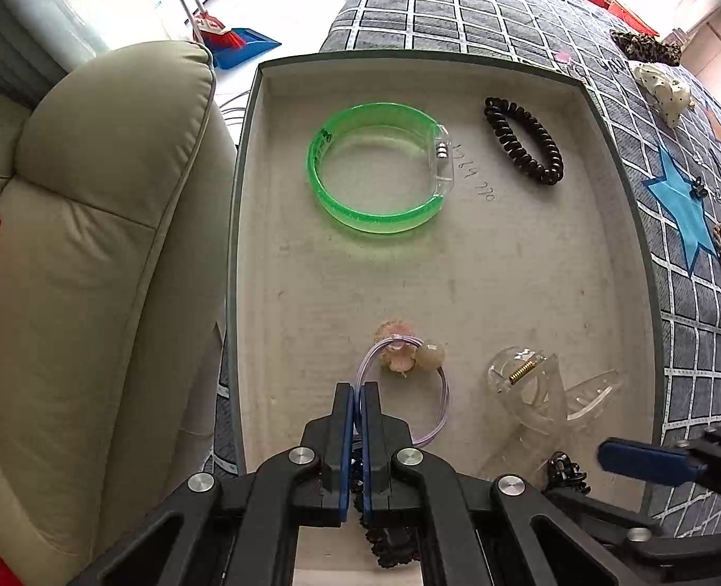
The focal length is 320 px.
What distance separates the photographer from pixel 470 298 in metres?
0.150

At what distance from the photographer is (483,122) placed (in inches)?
6.65

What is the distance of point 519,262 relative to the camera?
15.3 centimetres

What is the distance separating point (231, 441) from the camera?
0.467 ft

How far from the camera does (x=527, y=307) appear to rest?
14.9cm

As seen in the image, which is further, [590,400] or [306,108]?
[306,108]

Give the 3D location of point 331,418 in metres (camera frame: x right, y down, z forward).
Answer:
(-0.009, 0.039, 0.095)

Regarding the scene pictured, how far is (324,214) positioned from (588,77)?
11.12 inches

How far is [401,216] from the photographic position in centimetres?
14.3

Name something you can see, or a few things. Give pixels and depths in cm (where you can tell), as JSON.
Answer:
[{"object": "shallow beige tray", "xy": [513, 276], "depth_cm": 15.2}, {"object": "beige sofa", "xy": [83, 264], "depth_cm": 25.5}, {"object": "green bangle", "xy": [377, 175]}, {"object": "black coil hair tie", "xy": [523, 140]}]

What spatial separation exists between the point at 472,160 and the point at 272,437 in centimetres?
17.8

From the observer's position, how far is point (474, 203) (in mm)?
159

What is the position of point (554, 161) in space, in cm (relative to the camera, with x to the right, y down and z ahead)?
(11.5, -8.0, 15.7)

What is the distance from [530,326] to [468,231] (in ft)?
0.189

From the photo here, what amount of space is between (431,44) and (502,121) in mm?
102

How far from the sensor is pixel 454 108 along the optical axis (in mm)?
170

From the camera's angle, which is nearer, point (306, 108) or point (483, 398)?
point (483, 398)

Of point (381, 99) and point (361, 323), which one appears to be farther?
point (381, 99)
